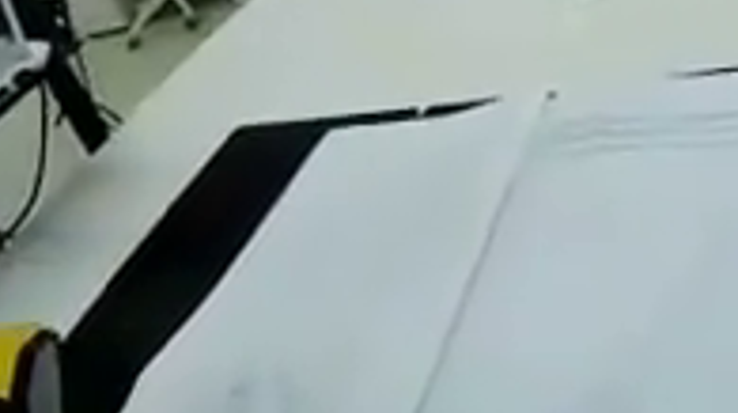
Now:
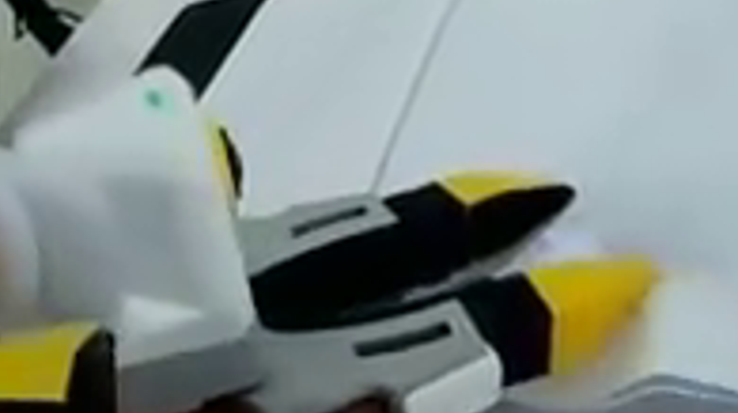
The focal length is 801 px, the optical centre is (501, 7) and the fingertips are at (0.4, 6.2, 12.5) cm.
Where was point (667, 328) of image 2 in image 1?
out of view
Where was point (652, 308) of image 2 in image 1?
out of view
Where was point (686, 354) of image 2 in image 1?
out of view
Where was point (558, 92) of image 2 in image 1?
[621, 270]
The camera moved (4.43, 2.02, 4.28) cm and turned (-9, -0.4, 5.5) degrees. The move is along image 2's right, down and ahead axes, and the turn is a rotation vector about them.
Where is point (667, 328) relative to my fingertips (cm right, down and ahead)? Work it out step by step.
Match in image 1: out of view, so can't triangulate
Depth by eye ~ 22.3 cm
Right of the camera ~ 5.0 cm
Down from the camera ~ 9.6 cm
From the fingertips = (right, down, depth) - fingertips = (5.0, 9.6, 22.3) - (0.4, 6.2, 12.5) = (4.6, 3.4, 9.8) cm
Would the fingertips close on that exact spot? no
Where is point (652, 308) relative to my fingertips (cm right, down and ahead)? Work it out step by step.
Match in image 1: out of view, so can't triangulate
Depth by eye ~ 23.1 cm
Right of the camera ~ 4.7 cm
Down from the camera ~ 9.3 cm
From the fingertips = (right, down, depth) - fingertips = (4.7, 9.3, 23.1) - (0.4, 6.2, 12.5) = (4.3, 3.1, 10.6) cm
Would the fingertips close on that exact spot? no
